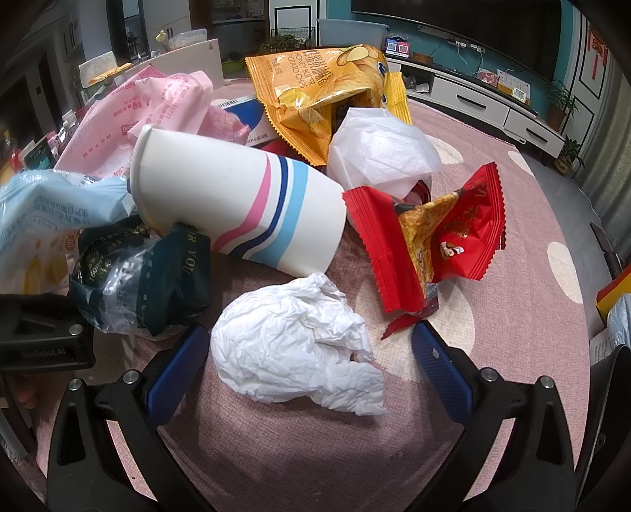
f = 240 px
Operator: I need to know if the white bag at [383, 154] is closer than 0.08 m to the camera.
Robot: Nope.
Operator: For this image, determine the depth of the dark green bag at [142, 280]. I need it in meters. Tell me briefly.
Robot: About 0.080 m from the camera.
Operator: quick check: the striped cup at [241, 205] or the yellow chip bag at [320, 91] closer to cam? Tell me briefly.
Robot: Looks like the striped cup.
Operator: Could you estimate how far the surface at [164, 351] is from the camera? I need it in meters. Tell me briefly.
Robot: Maybe 0.081 m.
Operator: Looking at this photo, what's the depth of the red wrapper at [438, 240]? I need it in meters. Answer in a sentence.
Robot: The depth is 0.108 m.
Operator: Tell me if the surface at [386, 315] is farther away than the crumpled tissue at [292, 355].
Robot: Yep.
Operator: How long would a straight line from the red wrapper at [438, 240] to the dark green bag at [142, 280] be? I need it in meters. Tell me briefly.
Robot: 0.134 m
